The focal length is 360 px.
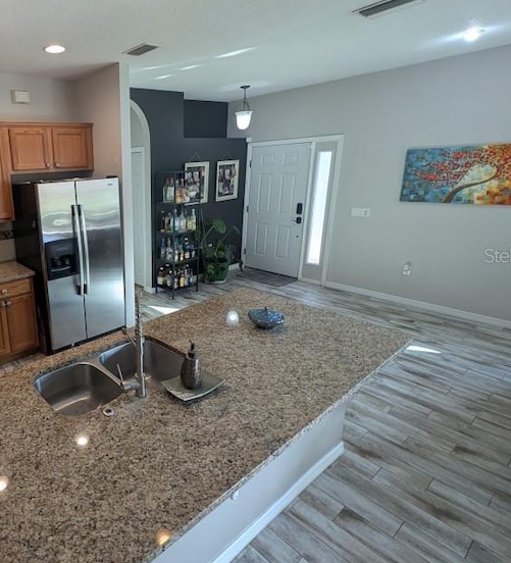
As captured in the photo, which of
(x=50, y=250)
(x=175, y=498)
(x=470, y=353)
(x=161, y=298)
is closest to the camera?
(x=175, y=498)

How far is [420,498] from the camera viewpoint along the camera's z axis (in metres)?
2.10

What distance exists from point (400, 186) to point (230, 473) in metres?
4.11

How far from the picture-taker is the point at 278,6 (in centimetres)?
196

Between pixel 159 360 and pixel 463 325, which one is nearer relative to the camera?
pixel 159 360

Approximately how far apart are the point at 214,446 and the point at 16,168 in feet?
10.1

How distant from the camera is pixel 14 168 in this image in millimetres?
3009

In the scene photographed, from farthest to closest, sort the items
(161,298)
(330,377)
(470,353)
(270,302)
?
(161,298)
(470,353)
(270,302)
(330,377)

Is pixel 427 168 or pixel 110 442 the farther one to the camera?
pixel 427 168

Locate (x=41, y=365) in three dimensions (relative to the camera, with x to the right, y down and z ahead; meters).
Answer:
(-0.94, 0.36, 1.57)

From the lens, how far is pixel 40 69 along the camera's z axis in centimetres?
298

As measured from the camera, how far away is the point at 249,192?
5.84 meters

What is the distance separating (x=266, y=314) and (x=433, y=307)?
3.18 m

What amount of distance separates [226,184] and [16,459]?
4902 mm

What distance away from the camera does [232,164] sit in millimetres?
5505

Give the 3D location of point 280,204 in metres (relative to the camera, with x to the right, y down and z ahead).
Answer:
(0.39, -1.21, 5.51)

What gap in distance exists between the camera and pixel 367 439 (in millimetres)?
2499

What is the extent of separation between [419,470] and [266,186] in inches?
170

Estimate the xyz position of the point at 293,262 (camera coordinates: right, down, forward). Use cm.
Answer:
(58, -31, 562)

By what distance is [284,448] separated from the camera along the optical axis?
124 centimetres

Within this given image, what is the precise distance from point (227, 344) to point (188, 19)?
1.93 metres

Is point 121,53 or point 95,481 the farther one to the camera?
point 121,53

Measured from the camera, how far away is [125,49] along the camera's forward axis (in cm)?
255
